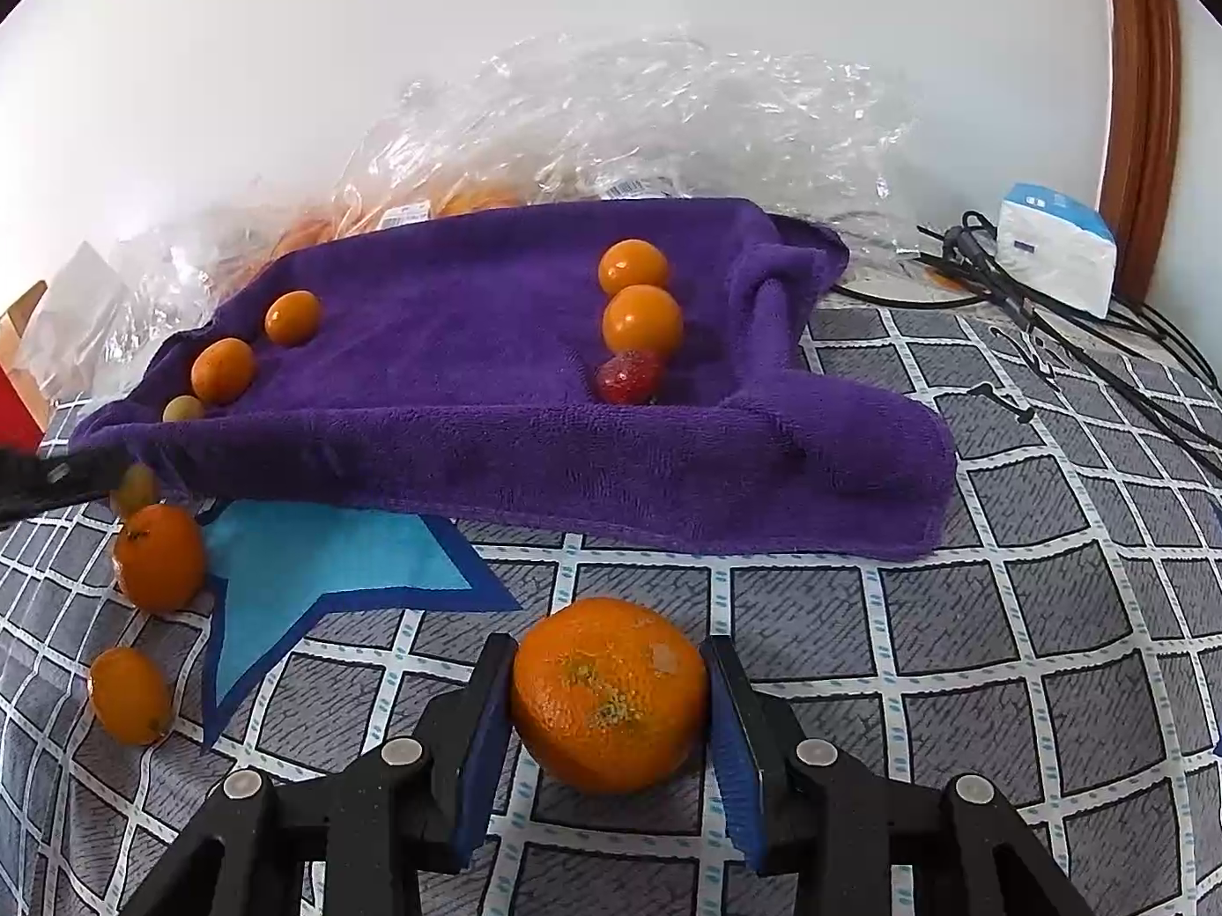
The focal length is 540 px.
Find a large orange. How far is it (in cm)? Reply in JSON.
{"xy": [605, 684], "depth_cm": 9.6}
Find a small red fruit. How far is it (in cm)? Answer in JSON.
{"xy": [630, 379], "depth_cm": 17.7}
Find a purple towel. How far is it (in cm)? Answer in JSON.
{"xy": [439, 390], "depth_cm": 21.3}
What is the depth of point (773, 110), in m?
0.280
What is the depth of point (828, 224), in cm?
29.8
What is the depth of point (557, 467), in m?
0.147
